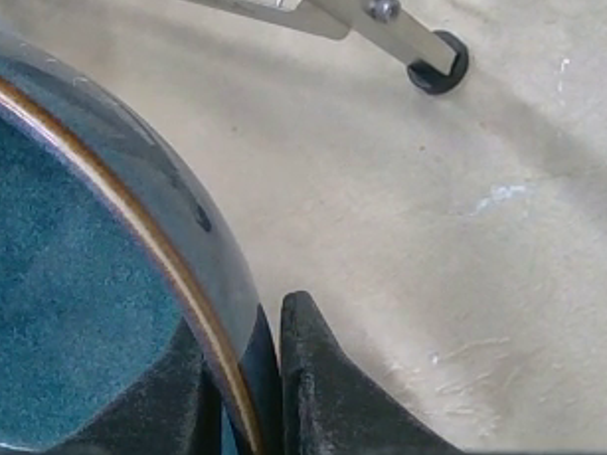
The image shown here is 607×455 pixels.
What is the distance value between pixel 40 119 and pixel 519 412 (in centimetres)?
21.8

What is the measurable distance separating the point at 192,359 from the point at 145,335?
5.9 cm

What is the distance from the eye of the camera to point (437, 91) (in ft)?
0.99

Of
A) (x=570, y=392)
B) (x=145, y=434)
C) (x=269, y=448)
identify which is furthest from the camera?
(x=570, y=392)

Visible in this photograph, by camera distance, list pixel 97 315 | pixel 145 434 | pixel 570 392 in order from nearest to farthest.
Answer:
pixel 145 434 → pixel 97 315 → pixel 570 392

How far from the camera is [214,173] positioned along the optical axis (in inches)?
14.56

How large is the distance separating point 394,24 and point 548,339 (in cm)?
11.7

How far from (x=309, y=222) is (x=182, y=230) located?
231 millimetres

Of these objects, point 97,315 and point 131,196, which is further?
point 97,315

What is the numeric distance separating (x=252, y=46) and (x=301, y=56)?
0.103ft

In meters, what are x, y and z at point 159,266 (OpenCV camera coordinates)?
(-0.018, 0.005, 0.096)

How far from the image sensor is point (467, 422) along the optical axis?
27.8cm

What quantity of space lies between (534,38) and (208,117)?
16.1cm

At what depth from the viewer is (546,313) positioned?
26.7 cm

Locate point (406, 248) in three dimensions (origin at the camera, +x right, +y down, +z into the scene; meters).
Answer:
(0.039, 0.008, 0.302)

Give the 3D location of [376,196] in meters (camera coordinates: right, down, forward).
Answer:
(0.029, -0.012, 0.314)

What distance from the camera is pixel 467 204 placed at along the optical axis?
28.9 cm

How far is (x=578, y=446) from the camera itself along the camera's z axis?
255mm

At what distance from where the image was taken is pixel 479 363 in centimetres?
27.8

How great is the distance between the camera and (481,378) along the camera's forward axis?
27.7 centimetres

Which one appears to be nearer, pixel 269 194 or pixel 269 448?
pixel 269 448

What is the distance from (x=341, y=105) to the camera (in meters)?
0.33

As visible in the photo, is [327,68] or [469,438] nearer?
[469,438]
